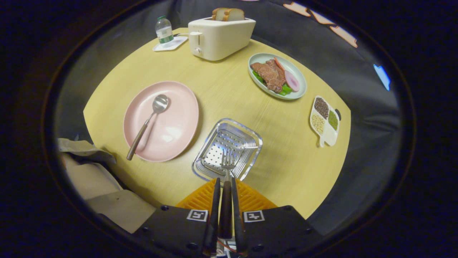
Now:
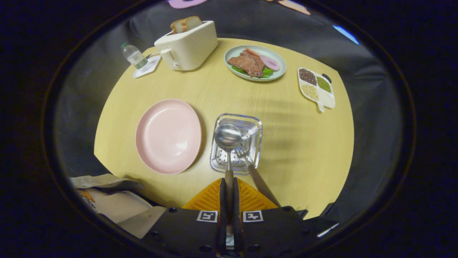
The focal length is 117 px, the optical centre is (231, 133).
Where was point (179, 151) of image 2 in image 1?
[167, 138]
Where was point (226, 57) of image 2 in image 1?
[251, 60]
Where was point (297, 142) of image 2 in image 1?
[286, 168]
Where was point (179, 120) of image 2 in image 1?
[177, 108]
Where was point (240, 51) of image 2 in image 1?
[267, 59]
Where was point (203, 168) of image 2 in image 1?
[184, 164]
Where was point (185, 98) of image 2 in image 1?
[193, 87]
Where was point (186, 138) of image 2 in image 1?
[177, 130]
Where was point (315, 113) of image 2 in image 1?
[313, 146]
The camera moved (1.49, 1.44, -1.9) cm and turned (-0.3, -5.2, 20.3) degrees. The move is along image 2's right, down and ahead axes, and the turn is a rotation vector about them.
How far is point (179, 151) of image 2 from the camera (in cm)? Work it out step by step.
Same point in image 1: (167, 138)
Lens distortion: too large to triangulate
Estimated depth ≈ 27.9 cm
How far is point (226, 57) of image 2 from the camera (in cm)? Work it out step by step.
Same point in image 1: (251, 60)
Lens distortion: too large to triangulate
Estimated depth ≈ 31.0 cm
